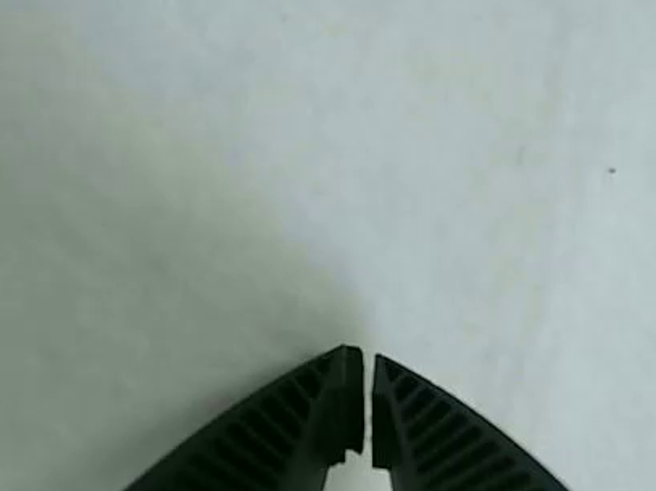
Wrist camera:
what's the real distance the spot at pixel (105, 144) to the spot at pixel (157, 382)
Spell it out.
thirty-nine millimetres
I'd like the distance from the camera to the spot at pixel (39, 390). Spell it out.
one hundred twenty millimetres
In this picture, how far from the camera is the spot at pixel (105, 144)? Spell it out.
one hundred eighteen millimetres
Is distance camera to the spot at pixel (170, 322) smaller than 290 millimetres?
yes
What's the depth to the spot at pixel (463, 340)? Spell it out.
one hundred twenty-seven millimetres
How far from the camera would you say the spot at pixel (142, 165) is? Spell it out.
one hundred nineteen millimetres
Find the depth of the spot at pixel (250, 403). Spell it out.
one hundred ten millimetres
